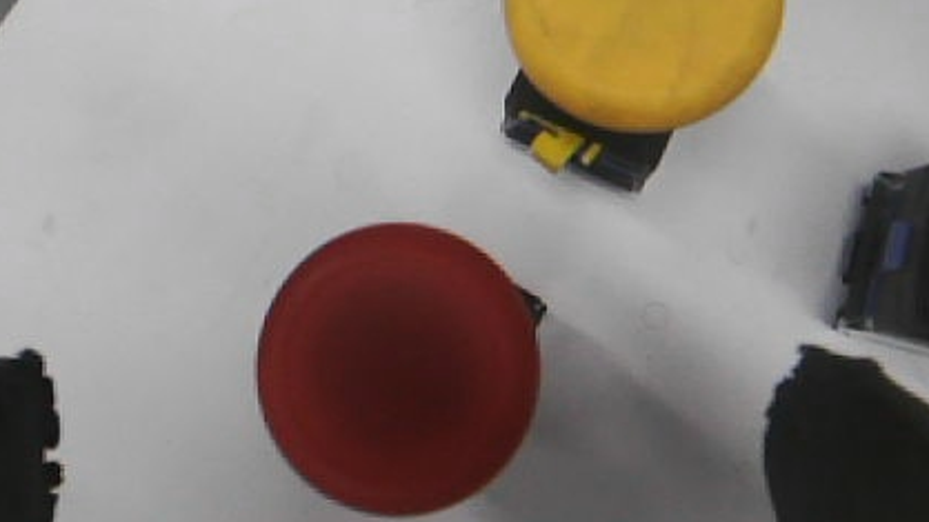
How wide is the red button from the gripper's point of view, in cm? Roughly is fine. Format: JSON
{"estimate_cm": 4}
